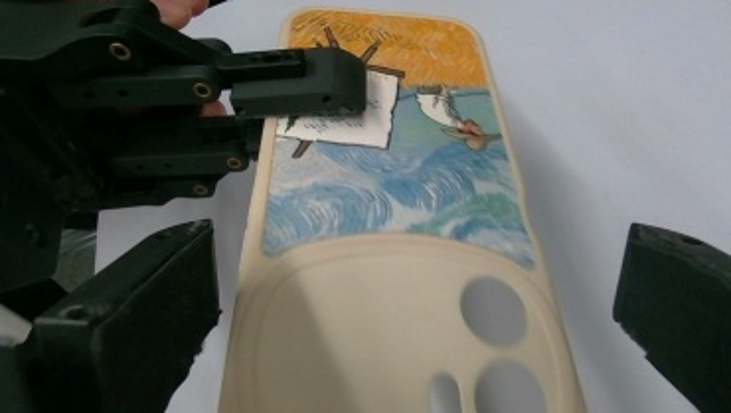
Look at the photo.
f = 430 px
What's the depth of the cream phone case located at <400, 293> in this frame in mm? Answer: 112 millimetres.
So how far away from us is the surface at <384, 234> in this picture in mm? Answer: 121 millimetres.
Along the viewing direction, how far away is the surface at <321, 103> in mm? Answer: 134 millimetres.
I'd like the distance from the camera to the surface at <330, 400>. I need it in mm. Answer: 99 millimetres.
Tell me the distance from the camera to the surface at <22, 83>. I need it in mm. Answer: 125 millimetres.
Where along the depth axis is the surface at <50, 46>, counting from the camera in mm? Answer: 116 millimetres.
79 millimetres — is the surface at <172, 125> closer than that to the camera? Reply YES or NO. Answer: NO.
how far is it the surface at <172, 125> to the cream phone case located at <400, 293>
I need it in mm. Answer: 106 millimetres.
